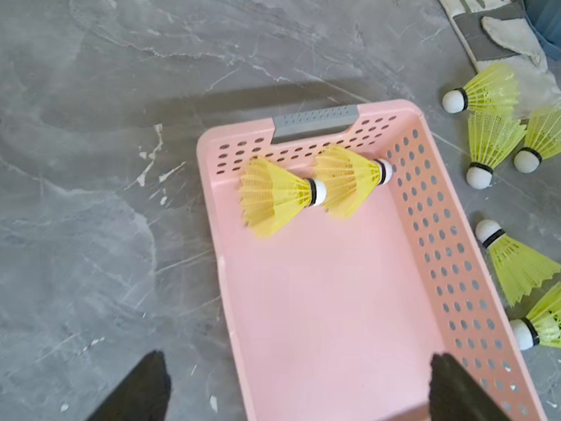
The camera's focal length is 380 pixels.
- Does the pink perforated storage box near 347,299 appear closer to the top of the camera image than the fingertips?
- Yep.
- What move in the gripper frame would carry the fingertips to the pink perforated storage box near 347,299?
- Right: 5.2 cm, down: 18.0 cm, forward: 19.8 cm.
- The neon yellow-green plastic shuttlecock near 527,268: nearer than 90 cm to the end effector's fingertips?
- Yep.
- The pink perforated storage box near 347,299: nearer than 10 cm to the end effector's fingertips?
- Nope.
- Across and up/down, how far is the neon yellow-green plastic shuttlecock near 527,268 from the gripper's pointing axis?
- Right: 23.5 cm, down: 17.1 cm.
